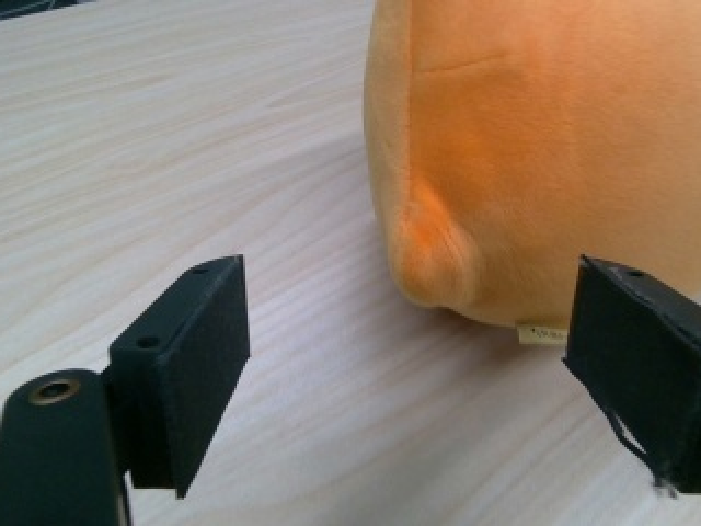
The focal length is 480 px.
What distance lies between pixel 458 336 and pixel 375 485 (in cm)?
6.0

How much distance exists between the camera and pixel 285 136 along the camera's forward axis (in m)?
0.243

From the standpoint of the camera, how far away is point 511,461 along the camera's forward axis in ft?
0.480

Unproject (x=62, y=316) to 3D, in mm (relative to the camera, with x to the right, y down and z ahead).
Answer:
(-105, 20, 178)

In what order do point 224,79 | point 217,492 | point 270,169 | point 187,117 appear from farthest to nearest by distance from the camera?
point 224,79 → point 187,117 → point 270,169 → point 217,492

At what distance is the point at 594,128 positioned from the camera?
12.0 cm

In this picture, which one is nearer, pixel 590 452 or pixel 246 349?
pixel 246 349

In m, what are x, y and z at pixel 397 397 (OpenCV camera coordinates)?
(0.016, 0.045, 0.159)

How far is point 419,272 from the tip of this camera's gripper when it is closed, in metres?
0.015

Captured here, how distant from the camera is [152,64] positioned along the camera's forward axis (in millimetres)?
284

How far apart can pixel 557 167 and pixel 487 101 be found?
2.5 cm

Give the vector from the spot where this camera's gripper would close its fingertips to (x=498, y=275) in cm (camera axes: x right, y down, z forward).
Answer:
(2.8, -0.4, 1.9)

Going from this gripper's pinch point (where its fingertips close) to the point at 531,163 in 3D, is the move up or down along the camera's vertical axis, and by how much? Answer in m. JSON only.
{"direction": "up", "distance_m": 0.034}

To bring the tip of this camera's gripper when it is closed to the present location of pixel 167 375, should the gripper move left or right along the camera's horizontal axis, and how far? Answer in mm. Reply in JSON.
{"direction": "left", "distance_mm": 39}

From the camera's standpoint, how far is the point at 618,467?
14.5 centimetres

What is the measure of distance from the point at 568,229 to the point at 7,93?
0.966 feet

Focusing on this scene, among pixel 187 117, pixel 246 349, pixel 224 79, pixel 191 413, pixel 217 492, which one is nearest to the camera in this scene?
pixel 191 413

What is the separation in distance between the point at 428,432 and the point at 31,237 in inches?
6.96

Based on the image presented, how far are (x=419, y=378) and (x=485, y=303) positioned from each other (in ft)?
0.134

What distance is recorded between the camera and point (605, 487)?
5.58 inches

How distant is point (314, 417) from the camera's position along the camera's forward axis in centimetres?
15.5

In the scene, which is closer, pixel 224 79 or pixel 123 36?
pixel 224 79

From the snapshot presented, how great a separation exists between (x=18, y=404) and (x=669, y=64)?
0.152m

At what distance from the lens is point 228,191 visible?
0.716ft

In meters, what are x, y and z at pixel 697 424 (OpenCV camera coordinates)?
(0.051, 0.024, 0.067)

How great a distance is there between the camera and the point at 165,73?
279 mm

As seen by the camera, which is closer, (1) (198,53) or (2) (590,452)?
(2) (590,452)
